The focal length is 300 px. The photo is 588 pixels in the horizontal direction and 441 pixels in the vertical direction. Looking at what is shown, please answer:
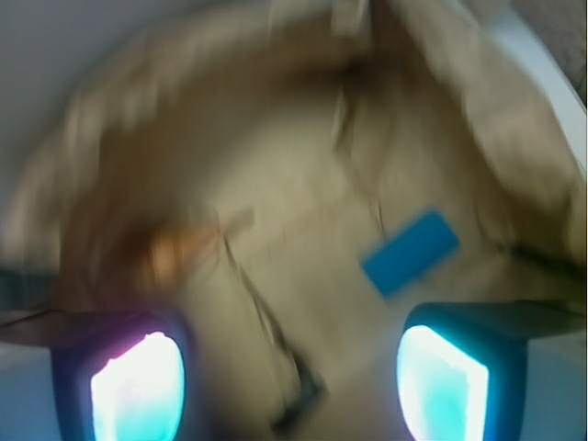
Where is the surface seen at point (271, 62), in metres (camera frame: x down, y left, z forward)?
(-0.092, 0.005, 0.169)

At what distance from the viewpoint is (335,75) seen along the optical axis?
208mm

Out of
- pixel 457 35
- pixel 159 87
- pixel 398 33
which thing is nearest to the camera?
pixel 457 35

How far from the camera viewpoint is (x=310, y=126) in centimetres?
21.6

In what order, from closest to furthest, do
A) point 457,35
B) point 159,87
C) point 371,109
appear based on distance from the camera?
1. point 457,35
2. point 159,87
3. point 371,109

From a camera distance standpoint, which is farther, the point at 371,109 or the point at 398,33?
the point at 371,109

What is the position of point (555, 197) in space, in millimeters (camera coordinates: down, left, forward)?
(-10, -104, 106)

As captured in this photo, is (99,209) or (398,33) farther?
(99,209)

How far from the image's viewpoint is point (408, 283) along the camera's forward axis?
0.21 meters

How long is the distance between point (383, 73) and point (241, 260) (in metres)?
0.16

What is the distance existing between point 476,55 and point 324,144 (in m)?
0.12

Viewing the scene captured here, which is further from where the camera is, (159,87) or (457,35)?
(159,87)

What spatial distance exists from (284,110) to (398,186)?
0.10m

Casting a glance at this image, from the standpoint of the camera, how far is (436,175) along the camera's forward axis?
209mm

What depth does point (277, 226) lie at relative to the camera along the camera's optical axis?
0.22 m

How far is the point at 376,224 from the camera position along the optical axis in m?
0.21

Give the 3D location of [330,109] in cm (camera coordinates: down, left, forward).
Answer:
(-8.2, -3.6, 21.3)

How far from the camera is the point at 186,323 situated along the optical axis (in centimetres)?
22.0

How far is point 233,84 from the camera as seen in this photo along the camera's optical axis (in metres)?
0.19

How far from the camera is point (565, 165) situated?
10.3 centimetres

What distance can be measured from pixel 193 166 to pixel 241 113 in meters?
0.05

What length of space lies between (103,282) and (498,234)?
0.877 ft

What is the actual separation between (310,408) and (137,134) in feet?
0.71
